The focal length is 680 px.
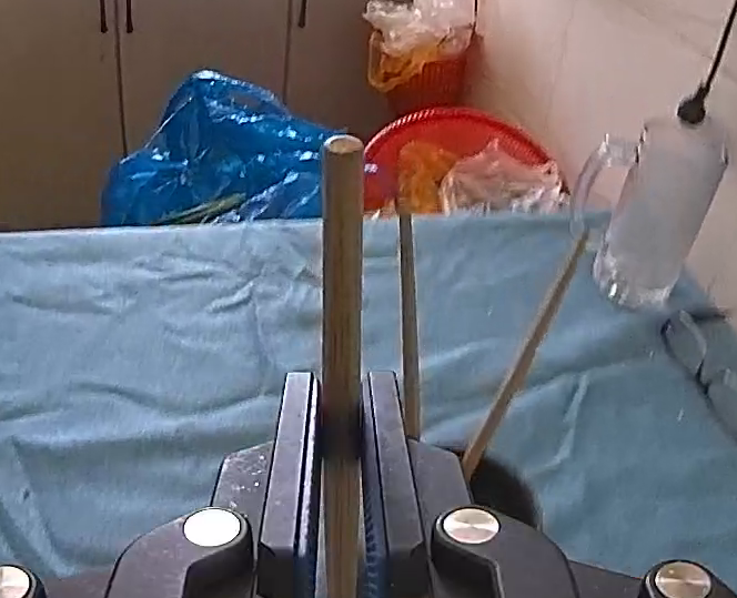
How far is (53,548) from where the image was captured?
344mm

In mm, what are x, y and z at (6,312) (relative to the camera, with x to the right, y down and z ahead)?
(-274, 16, 467)

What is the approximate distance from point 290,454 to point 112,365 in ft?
1.282

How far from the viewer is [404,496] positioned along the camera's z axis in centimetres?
9.0

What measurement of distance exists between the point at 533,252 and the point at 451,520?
55.8cm

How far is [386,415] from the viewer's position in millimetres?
108

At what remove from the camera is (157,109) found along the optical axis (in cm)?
139.5

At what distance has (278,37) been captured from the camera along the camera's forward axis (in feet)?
4.463

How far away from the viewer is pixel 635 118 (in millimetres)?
854

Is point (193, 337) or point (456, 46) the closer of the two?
point (193, 337)

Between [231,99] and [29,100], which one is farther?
[29,100]

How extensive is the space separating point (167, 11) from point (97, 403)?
107.9 centimetres

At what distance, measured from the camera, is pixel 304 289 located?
53.9 cm

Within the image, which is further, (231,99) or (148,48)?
(148,48)

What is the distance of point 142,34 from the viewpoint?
50.15 inches

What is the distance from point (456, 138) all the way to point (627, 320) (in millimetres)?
533

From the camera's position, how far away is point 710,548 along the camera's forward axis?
1.315 feet

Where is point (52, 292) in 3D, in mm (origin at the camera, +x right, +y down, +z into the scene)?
(-245, -1, 493)

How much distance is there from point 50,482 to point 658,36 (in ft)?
2.703

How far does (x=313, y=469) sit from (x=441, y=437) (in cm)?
36.4

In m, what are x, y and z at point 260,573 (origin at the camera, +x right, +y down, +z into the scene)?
(-0.013, 0.034, 0.080)

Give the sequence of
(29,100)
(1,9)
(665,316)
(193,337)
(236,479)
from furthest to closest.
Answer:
(29,100)
(1,9)
(665,316)
(193,337)
(236,479)

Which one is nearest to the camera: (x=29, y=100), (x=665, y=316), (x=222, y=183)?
(x=665, y=316)
